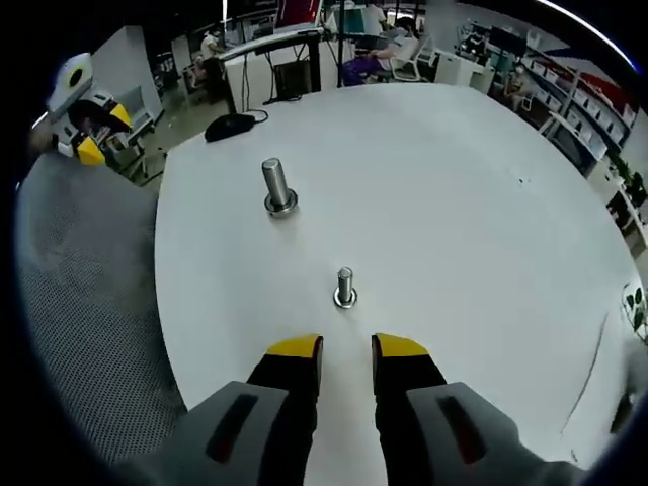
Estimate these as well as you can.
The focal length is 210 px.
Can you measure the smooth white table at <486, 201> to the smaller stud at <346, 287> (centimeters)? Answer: Approx. 24.5cm.
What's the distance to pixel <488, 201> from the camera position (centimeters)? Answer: Approx. 25.0cm.
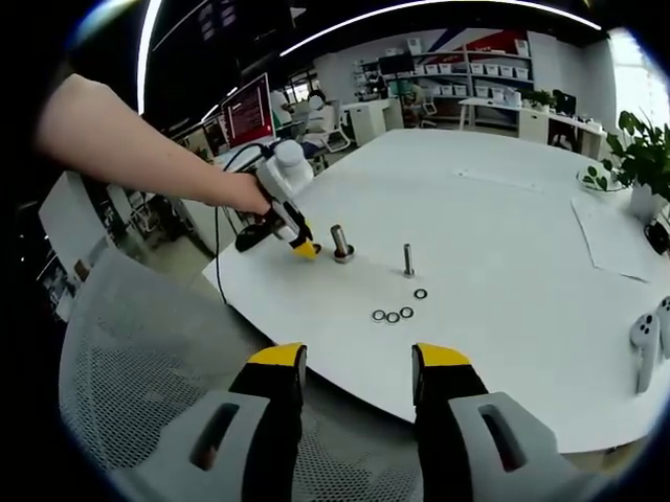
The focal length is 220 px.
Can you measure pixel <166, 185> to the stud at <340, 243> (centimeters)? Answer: Approx. 28.6cm.
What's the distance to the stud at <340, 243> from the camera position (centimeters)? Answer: Approx. 37.1cm.
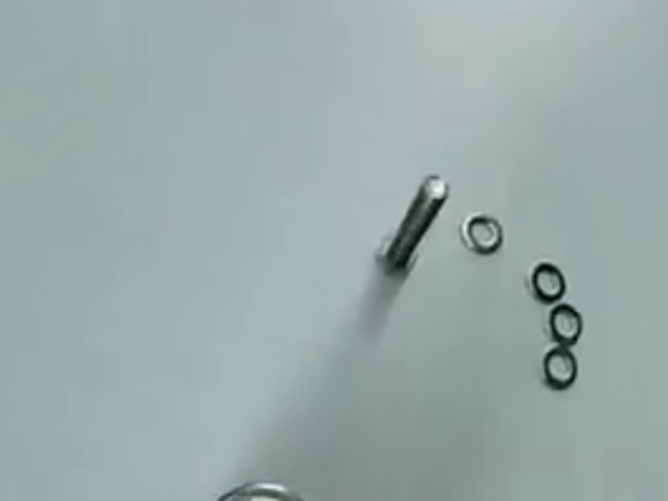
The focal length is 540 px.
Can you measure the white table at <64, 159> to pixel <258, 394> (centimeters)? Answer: Approx. 14.4cm.
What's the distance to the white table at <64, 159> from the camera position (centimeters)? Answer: Approx. 22.8cm.
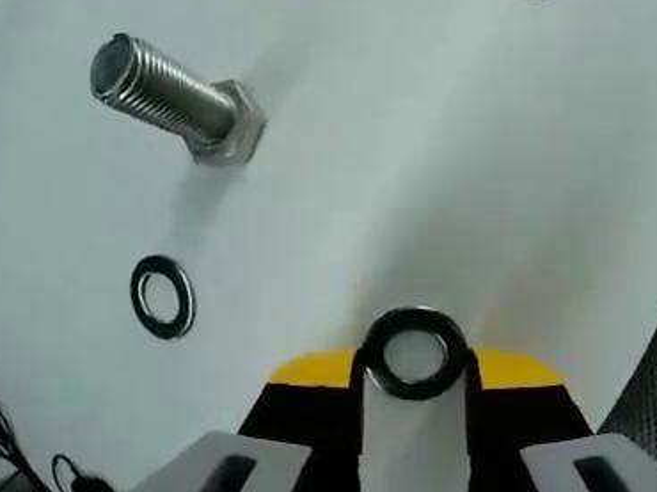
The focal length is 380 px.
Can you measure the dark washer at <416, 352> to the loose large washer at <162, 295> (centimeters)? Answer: Approx. 10.6cm.
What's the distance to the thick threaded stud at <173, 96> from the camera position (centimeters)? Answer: Approx. 9.7cm.
